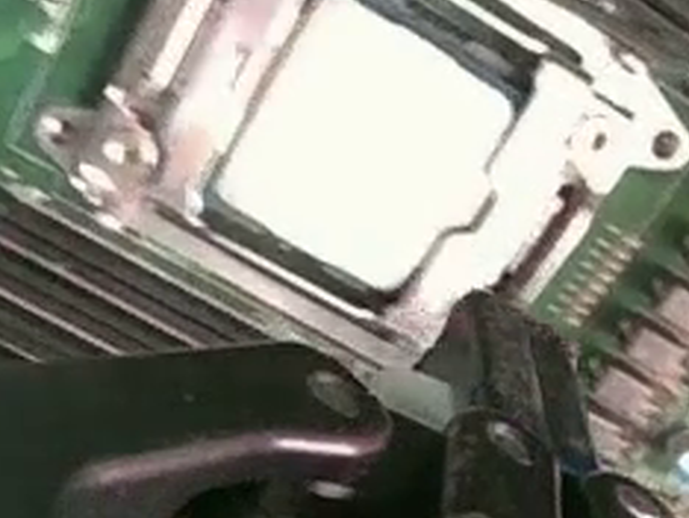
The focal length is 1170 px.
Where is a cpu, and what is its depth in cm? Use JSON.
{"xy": [366, 136], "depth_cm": 20.4}
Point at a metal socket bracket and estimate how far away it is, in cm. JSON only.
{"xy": [145, 36], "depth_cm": 19.9}
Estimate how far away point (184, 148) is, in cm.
20.7
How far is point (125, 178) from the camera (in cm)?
21.2
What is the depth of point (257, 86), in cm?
20.1
